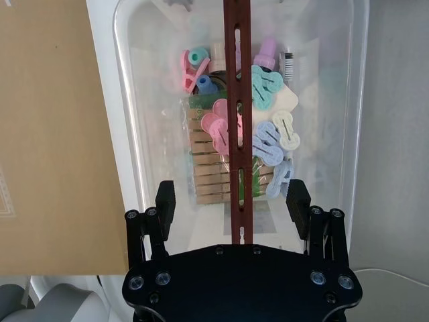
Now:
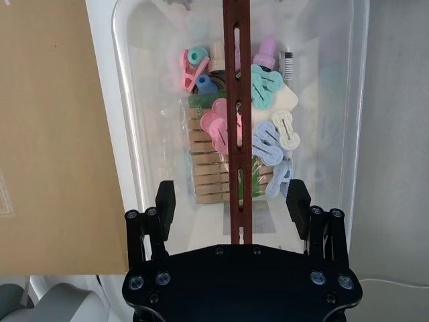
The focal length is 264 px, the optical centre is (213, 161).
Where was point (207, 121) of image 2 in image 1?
[207, 122]
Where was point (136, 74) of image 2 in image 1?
[137, 75]
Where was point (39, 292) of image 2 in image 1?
[39, 293]
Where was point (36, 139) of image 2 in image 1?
[37, 140]
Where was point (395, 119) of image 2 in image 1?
[395, 119]
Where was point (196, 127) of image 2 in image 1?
[197, 128]
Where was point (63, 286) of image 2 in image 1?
[63, 287]
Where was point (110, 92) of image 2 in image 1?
[111, 93]
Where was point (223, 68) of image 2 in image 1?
[224, 68]
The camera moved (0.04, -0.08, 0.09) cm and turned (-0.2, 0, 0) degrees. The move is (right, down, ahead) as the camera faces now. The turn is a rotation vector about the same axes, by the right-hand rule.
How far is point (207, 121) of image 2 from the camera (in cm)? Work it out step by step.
Same point in image 1: (207, 122)
Lens distortion: small
Corrected for the turn = (207, 122) rotated by (0.2, 0, 0) degrees = (207, 121)
Disparity in x = 207 - 207 = 0 px, too small to triangulate
Depth ≈ 34.8 cm
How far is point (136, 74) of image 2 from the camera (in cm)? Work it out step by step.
Same point in image 1: (137, 75)
Lens distortion: small
Corrected for the turn = (137, 75) rotated by (0.2, 0, 0) degrees = (137, 74)
Disparity in x = 137 - 136 = 1 px, too small to triangulate
Depth ≈ 38.1 cm
